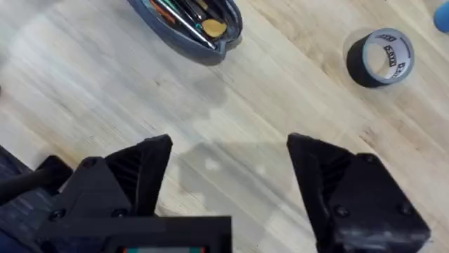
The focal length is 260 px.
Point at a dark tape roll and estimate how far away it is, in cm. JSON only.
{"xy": [389, 38], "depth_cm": 44.4}
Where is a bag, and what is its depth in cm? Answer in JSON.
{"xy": [181, 42], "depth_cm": 41.2}
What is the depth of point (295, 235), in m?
0.46
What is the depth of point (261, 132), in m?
0.45
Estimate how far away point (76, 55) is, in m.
0.42
